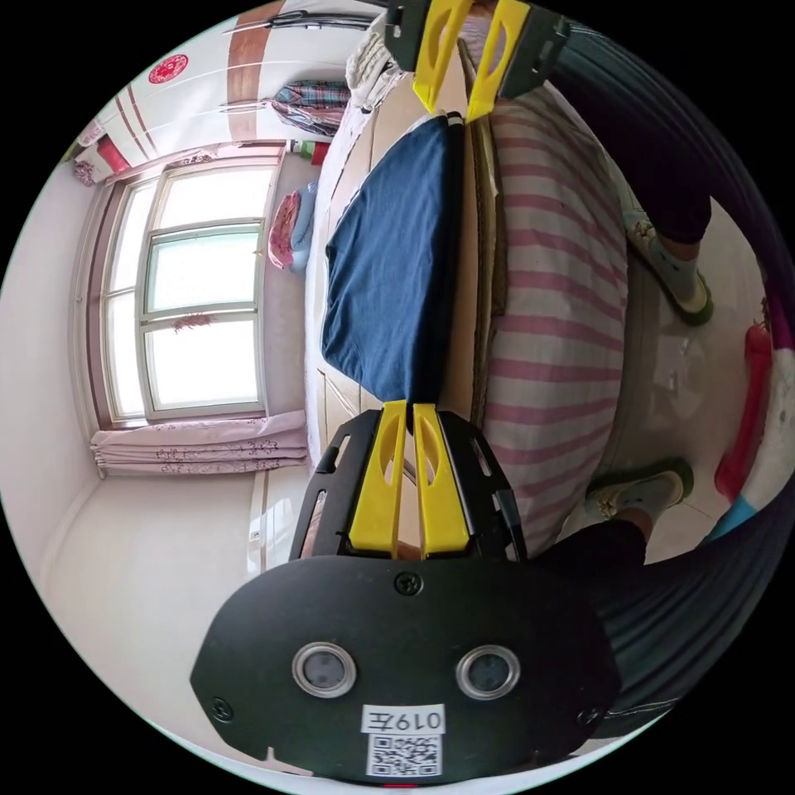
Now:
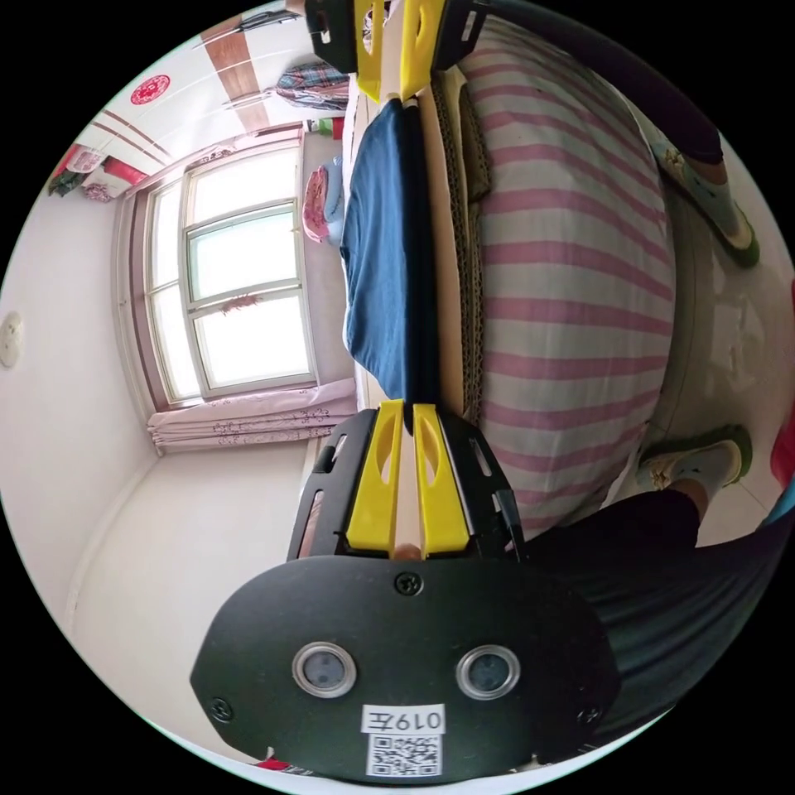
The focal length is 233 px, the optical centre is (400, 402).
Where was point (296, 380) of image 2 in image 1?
[244, 409]
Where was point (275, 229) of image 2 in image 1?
[238, 248]
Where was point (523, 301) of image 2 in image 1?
[513, 409]
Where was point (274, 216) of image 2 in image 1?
[239, 234]
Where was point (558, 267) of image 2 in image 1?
[544, 382]
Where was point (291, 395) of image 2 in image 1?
[238, 424]
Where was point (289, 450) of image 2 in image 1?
[235, 483]
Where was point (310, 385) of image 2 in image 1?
[258, 415]
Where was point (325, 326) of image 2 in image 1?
[278, 355]
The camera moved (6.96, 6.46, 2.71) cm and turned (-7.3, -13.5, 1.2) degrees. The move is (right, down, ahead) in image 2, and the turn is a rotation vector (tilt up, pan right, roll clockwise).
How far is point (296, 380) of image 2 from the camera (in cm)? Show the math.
Match in image 1: (244, 409)
Lens distortion: too large to triangulate
Depth by eye: about 322.4 cm
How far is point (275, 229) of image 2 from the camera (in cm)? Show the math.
Match in image 1: (238, 248)
Lens distortion: too large to triangulate
Depth by eye: about 249.7 cm
